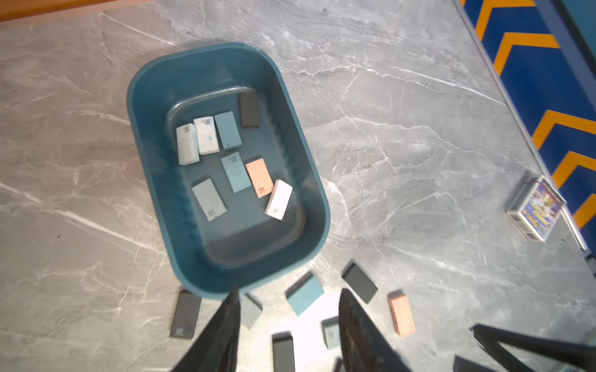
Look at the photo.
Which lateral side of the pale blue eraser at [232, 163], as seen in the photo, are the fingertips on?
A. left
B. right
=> B
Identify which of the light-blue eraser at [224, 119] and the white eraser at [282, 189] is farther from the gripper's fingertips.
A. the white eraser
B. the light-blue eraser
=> B
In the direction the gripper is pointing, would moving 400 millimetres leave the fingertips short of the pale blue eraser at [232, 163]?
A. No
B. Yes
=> A
